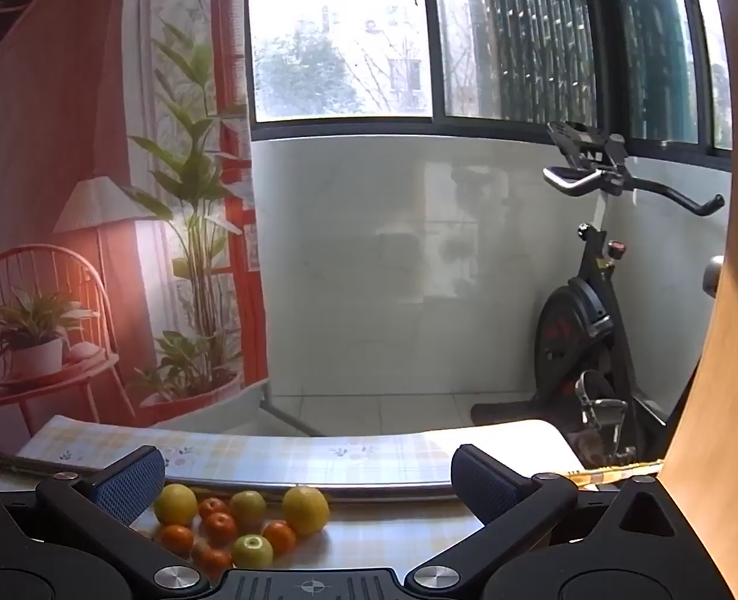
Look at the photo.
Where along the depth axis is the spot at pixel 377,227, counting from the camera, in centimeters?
152.5 cm.

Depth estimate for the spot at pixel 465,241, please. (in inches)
61.2 in.

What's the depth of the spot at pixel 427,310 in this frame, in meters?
1.624 m.

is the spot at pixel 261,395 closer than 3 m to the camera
Yes.

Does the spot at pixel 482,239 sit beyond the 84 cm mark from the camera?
Yes.

